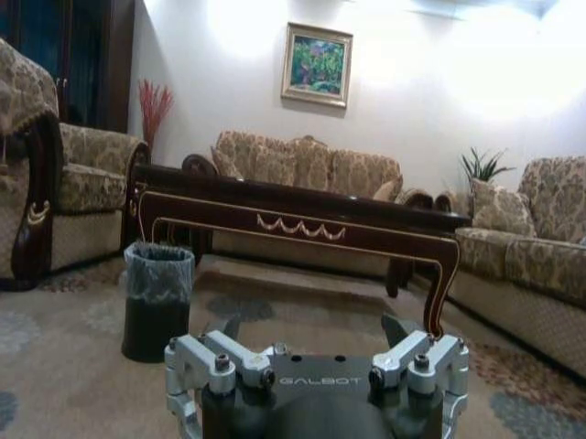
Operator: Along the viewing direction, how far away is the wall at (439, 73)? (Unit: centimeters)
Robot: The camera is separated from the wall at (439, 73) by 344.0 cm.
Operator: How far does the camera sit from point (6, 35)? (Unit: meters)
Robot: Point (6, 35) is at a depth of 3.041 m.
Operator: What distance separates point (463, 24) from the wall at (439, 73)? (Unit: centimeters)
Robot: A string stretched from point (463, 24) to the wall at (439, 73) would measure 50.1 cm.
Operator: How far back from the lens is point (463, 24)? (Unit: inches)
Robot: The z-distance from the camera to point (463, 24) is 134.4 in.
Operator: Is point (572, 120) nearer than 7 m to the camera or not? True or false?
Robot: True
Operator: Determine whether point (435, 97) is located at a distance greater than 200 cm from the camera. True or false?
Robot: True
